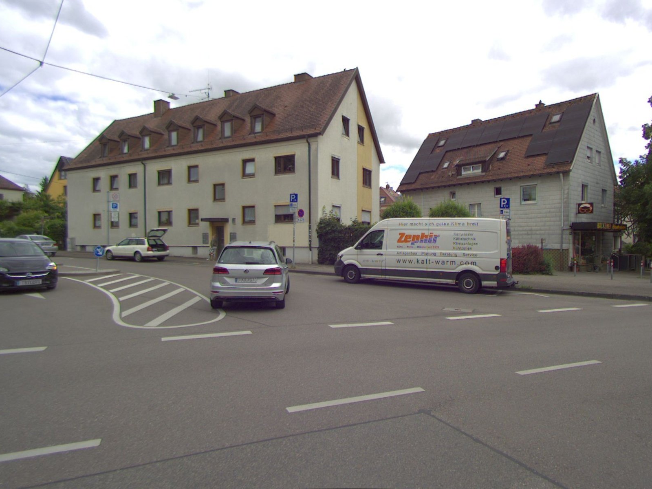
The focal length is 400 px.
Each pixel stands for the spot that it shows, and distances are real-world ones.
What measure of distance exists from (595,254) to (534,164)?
8672 millimetres

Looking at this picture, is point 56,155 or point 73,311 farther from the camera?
point 56,155

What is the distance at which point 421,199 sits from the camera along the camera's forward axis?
34286 mm

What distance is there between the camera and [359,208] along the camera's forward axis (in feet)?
89.8

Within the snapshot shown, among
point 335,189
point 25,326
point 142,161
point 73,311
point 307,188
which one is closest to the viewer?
point 25,326

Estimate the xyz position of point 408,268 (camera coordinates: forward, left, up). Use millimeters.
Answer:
(14425, -3023, -850)

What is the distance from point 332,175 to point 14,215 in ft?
157

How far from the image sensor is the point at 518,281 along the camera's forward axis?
14.5 meters

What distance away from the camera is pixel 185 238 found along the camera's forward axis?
2776cm

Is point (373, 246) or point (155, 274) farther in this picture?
point (155, 274)

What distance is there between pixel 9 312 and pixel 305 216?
15462 millimetres

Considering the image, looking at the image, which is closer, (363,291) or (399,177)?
(363,291)

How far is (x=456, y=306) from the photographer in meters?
10.1

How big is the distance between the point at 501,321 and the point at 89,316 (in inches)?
328

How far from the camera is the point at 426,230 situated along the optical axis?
556 inches

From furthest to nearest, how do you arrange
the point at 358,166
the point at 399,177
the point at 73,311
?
the point at 399,177 → the point at 358,166 → the point at 73,311

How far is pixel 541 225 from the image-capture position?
26.2 metres

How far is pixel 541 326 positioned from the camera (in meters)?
7.66

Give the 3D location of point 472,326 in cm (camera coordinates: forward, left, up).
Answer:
(769, -288, -154)

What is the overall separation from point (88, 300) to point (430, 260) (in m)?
10.2

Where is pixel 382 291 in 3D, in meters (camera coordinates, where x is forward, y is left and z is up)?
(12.60, -1.79, -1.44)

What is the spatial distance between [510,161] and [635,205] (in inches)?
413

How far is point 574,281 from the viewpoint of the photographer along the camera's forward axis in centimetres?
1532
